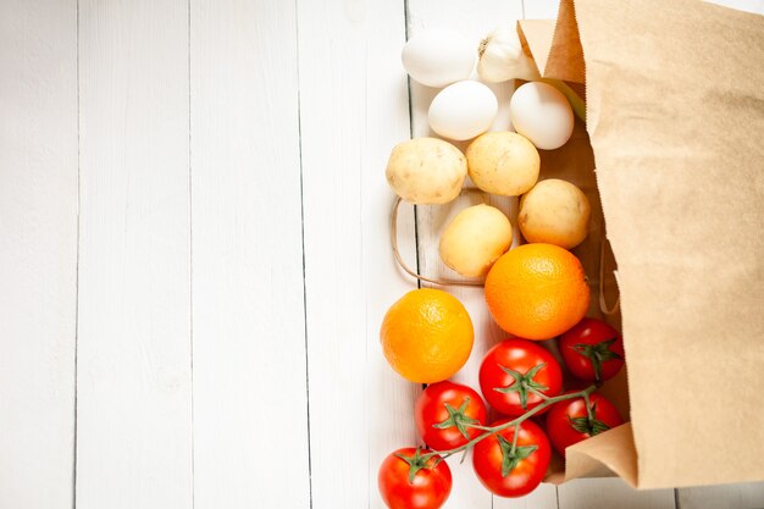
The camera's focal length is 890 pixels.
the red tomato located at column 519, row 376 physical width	2.5 inches
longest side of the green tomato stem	5.6 inches
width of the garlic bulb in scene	2.0 inches
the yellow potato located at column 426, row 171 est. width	2.1 inches
